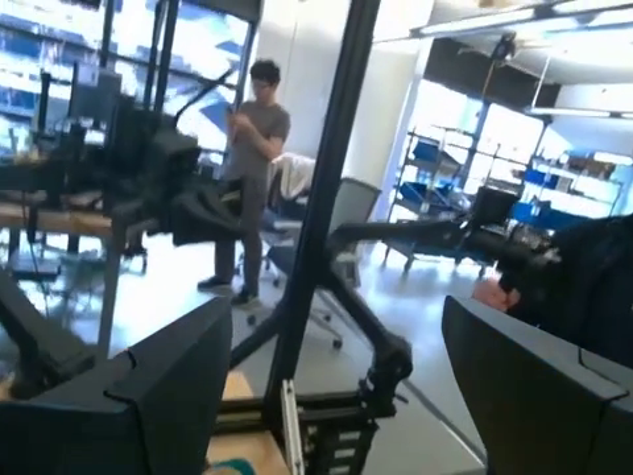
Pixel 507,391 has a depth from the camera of 8.1 centimeters.
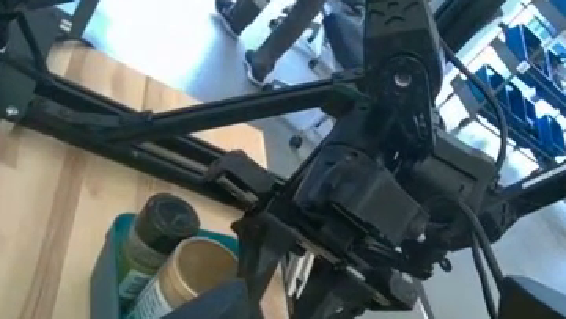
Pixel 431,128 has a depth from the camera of 37.2 centimeters.
